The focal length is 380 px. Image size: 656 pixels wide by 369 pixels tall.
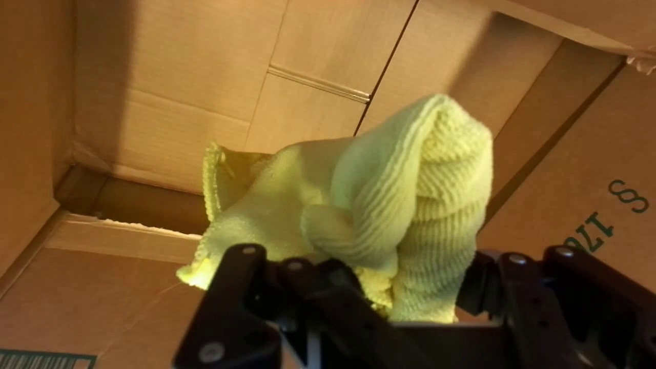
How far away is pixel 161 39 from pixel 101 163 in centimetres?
16.8

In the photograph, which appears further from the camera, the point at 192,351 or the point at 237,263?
the point at 237,263

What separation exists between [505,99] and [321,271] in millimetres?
421

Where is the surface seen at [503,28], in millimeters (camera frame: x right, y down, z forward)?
(187, -170, 405)

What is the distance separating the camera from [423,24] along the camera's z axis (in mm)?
398

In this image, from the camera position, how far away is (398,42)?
1.338ft

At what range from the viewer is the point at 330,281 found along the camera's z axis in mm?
114

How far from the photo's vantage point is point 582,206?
1.118ft

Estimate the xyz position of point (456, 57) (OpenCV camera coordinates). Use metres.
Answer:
(0.142, -0.145, 0.423)

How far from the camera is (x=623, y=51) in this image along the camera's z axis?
0.293 m

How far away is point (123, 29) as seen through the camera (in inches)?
13.48

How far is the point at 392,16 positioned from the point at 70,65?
1.024ft

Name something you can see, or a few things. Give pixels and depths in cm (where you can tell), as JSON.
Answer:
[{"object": "pale yellow-green towel", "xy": [359, 200]}, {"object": "box floor", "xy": [205, 61], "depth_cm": 37.7}]

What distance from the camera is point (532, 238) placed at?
38.5 centimetres

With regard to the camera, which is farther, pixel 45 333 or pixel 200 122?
pixel 200 122

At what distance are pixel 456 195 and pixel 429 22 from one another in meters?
0.330

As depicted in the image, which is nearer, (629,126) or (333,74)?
(629,126)

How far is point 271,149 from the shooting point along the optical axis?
0.474 metres
